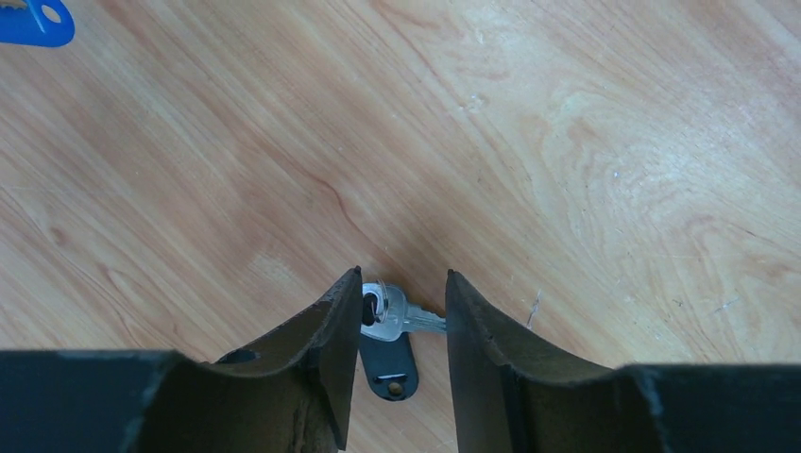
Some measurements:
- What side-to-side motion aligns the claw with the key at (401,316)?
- Around 0.1 centimeters left.
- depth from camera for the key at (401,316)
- That's 16.0 centimeters.
